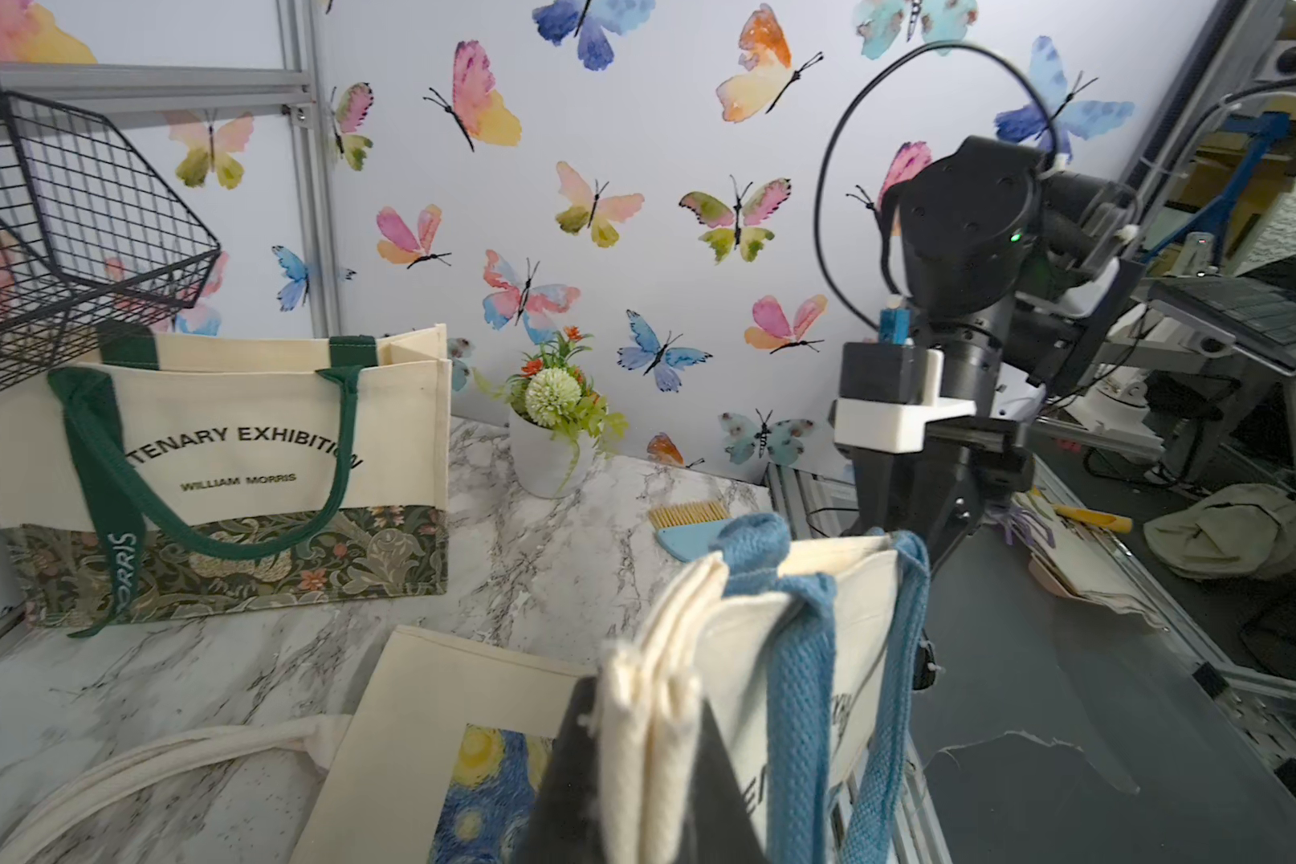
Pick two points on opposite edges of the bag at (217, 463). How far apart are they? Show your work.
Real size ≈ 24.0 cm
Edge pixels: (203, 338), (234, 610)
Apparent size = sqrt((234 - 203)^2 + (610 - 338)^2) = 274 px
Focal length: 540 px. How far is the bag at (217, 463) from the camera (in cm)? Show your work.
Distance = focal length * real size / apparent size = 540 * 24.0 / 274 = 47.3 cm
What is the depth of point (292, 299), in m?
0.757
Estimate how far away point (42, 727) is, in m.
0.405
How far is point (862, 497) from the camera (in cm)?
30.5
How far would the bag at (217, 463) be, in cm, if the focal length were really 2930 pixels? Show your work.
Distance = focal length * real size / apparent size = 2930 * 24.0 / 274 = 256.6 cm
